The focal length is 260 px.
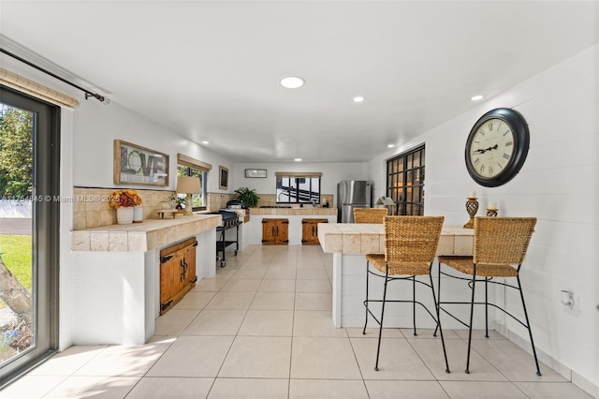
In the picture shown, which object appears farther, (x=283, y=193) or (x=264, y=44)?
(x=283, y=193)

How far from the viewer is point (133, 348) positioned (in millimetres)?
2090

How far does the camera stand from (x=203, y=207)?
501cm

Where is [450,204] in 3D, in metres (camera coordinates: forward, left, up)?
(3.08, -1.81, -0.06)

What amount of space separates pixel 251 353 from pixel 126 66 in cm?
235

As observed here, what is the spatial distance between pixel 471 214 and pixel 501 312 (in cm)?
91

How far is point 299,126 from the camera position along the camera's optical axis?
348 cm

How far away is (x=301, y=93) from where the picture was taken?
7.70 feet

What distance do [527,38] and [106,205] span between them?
3.51m

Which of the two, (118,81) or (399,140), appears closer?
(118,81)

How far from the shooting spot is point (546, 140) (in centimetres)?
192

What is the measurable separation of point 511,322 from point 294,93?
2.78 meters

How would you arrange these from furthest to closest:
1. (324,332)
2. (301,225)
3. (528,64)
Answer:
(301,225) → (324,332) → (528,64)

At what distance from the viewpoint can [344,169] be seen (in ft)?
23.3

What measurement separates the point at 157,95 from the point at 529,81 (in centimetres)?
316

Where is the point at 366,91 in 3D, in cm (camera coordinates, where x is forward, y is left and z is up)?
(230, -60, 97)

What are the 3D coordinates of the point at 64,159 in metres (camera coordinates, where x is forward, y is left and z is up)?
(2.06, 1.88, 0.32)

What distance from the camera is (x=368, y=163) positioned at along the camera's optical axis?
6875 millimetres

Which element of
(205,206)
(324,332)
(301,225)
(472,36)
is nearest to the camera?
(472,36)

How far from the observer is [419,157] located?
162 inches

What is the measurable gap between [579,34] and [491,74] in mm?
495

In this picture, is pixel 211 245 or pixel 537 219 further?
pixel 211 245

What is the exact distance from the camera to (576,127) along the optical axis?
5.63ft
